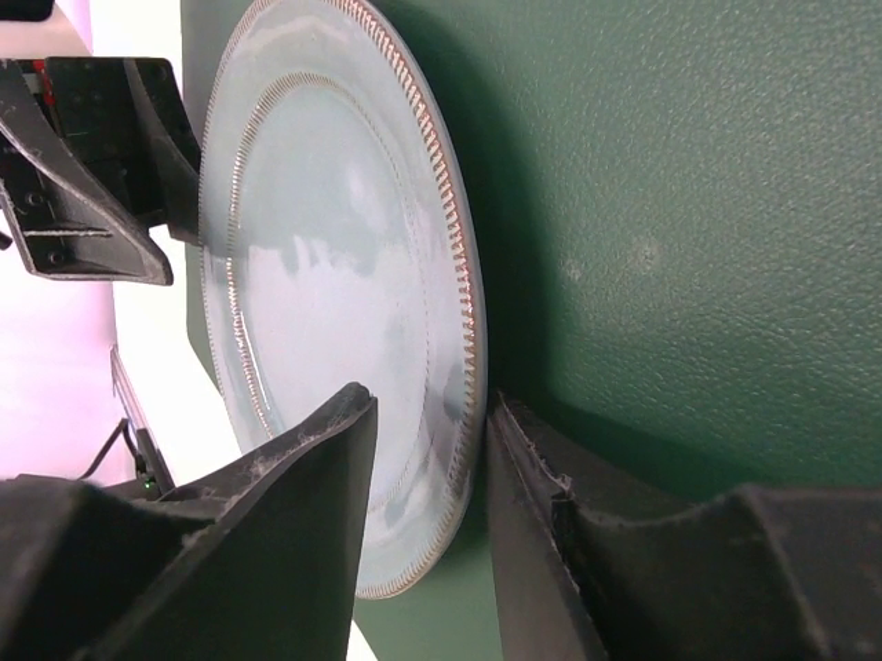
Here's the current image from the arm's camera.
In gripper-forward terms, how far away is the plate at column 341, row 269 from the tips in centimeters? A rough figure will do. Answer: 6
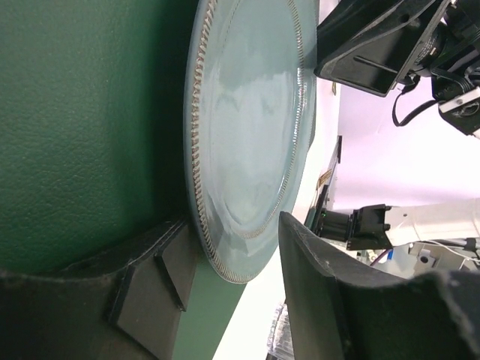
In gripper-forward terms, how far away is the plate at column 249, row 110 from the tips in centimeters? A rough figure will do. Answer: 8
